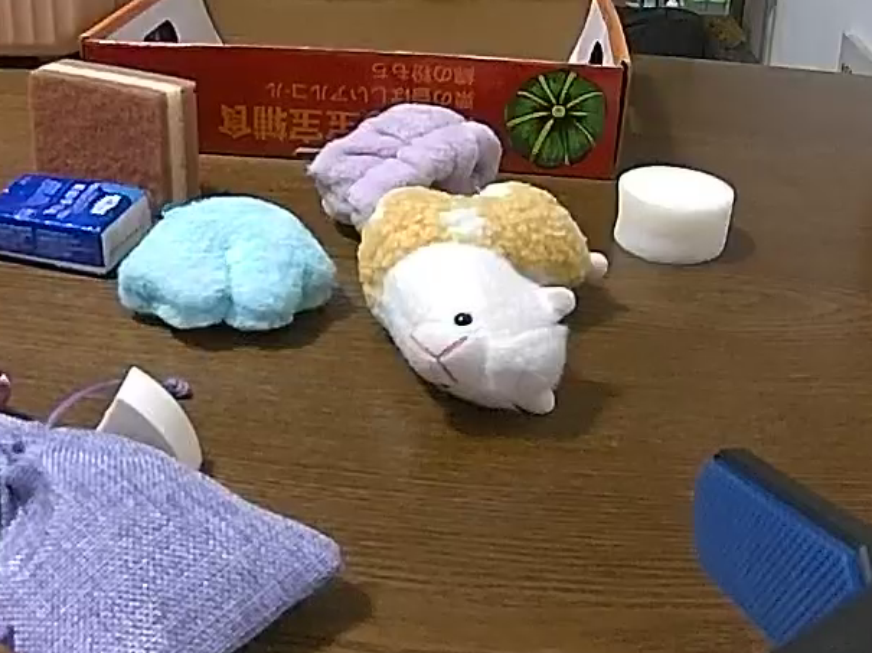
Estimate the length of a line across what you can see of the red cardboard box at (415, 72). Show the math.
Real size ~ 32.1 cm
Opposite edges: (83, 57), (625, 83)
Size in pixels = sqrt((625 - 83)**2 + (83 - 57)**2) = 543 px
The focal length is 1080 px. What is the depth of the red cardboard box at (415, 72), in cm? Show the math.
Depth = focal length * real size / size in pixels = 1080 * 32.1 / 543 = 63.8 cm
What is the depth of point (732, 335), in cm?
45.9
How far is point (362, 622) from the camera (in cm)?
30.2
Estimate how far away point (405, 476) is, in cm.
36.9
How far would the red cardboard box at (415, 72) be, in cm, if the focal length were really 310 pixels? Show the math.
Depth = focal length * real size / size in pixels = 310 * 32.1 / 543 = 18.3 cm
